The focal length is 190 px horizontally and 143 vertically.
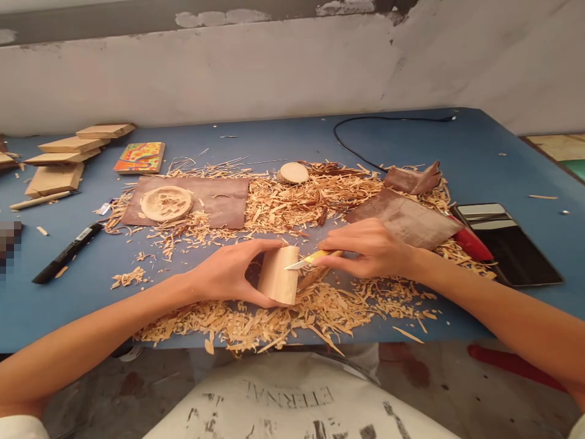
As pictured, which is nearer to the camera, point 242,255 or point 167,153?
point 242,255

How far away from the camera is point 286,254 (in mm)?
240

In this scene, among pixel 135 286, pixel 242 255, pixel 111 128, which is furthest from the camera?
pixel 111 128

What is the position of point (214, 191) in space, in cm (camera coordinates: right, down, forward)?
(-14.7, -6.9, 33.9)

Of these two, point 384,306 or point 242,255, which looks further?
point 384,306

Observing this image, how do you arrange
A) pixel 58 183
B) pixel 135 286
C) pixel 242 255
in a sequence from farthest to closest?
1. pixel 58 183
2. pixel 135 286
3. pixel 242 255

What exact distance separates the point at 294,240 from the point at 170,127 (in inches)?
19.40

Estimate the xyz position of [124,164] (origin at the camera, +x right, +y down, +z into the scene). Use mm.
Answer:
(-351, -153, 339)

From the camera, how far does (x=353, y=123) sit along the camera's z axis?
0.500 m

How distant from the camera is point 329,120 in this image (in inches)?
19.74

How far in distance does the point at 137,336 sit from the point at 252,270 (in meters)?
0.188

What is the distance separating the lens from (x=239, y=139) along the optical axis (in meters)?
0.435

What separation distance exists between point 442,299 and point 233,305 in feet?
0.942

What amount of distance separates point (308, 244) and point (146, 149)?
0.428m

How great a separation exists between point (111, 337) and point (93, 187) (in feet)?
1.199

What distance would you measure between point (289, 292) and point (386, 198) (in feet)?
0.888

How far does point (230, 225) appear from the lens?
316 millimetres

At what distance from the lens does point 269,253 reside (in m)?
0.288

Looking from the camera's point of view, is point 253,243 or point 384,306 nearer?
point 253,243

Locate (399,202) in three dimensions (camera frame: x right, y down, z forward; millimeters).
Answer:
(173, -38, 367)

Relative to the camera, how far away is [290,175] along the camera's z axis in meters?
0.367

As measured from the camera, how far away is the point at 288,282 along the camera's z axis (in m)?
0.219

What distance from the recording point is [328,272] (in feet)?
1.008
